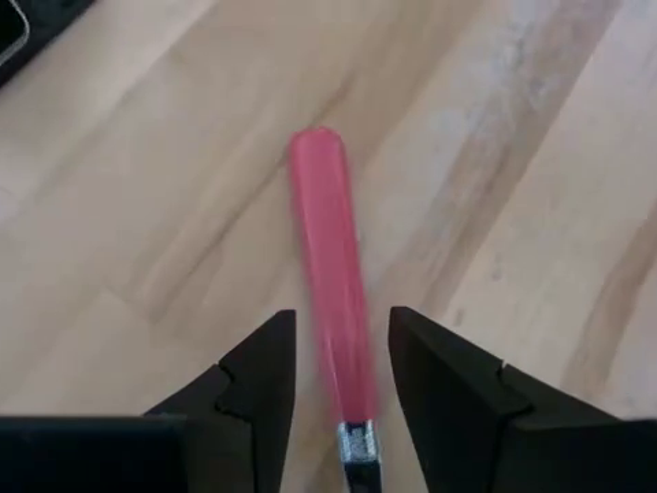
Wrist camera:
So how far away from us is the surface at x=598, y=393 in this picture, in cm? Around 13.0 centimetres.
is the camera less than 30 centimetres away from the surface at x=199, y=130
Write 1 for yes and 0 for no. 1
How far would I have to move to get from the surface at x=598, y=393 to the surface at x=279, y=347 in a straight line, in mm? Around 100 millimetres.
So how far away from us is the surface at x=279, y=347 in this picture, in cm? Around 8.3 centimetres.
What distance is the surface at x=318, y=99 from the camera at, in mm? Around 165 millimetres.
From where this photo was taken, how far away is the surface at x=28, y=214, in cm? Around 14.5 centimetres.
